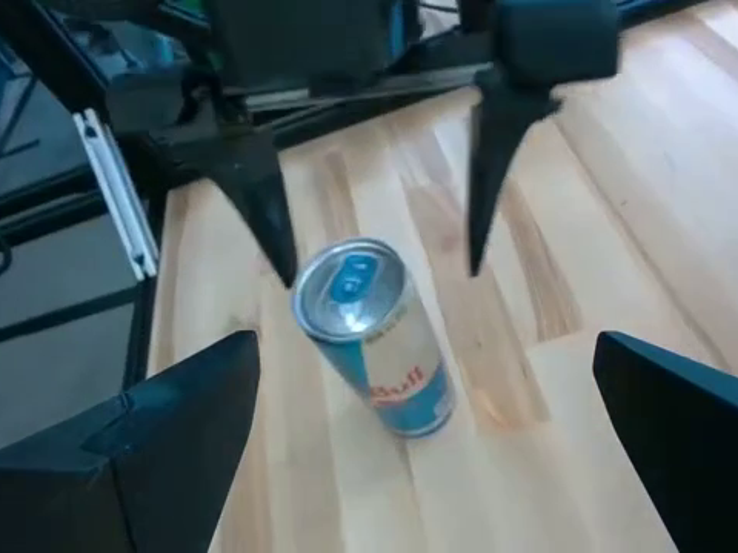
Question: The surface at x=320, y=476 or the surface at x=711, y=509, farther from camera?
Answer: The surface at x=320, y=476.

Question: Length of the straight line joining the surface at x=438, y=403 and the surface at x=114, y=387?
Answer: 26.6 centimetres.

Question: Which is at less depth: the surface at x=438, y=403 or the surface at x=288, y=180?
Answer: The surface at x=438, y=403.

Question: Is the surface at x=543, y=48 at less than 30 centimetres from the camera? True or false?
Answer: True.

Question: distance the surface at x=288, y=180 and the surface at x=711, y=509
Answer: 45.0 centimetres.

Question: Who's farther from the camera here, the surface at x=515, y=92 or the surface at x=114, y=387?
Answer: The surface at x=114, y=387.

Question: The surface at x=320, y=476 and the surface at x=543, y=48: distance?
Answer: 26.3 centimetres.

